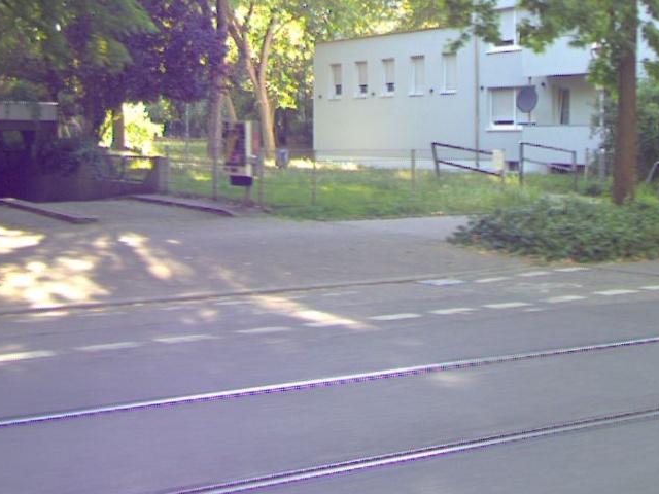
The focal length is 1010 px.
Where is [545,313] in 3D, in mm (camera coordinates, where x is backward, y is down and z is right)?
(-8974, 519, 1815)

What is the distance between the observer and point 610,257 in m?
13.3

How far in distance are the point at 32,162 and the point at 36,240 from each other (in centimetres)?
1654

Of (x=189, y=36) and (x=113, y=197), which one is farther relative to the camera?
(x=189, y=36)

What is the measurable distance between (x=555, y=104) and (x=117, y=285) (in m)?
27.6

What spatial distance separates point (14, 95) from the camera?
28419 mm

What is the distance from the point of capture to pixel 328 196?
20.2 m

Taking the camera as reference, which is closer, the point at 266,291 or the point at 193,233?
the point at 266,291

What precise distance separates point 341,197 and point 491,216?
5.18 metres

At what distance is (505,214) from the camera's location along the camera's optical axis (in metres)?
14.8

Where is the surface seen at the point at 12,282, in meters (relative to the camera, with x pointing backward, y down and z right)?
(-10.71, 0.37, -3.39)

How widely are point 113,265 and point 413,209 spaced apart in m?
8.29

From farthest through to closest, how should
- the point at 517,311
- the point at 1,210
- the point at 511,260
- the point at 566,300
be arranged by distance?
the point at 1,210, the point at 511,260, the point at 566,300, the point at 517,311

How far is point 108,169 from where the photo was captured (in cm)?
2585

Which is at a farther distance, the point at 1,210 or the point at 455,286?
the point at 1,210

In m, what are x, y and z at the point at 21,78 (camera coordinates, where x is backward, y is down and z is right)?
(-28.75, -4.68, -9.05)

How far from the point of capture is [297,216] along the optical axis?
57.9 ft

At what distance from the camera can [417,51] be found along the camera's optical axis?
4143cm

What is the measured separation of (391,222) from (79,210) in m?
5.31

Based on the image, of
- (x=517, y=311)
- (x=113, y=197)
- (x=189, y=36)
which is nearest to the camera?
(x=517, y=311)

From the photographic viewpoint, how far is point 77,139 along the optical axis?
28.2 meters

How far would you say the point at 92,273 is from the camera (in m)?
11.4

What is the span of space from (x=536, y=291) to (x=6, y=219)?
9.72 metres
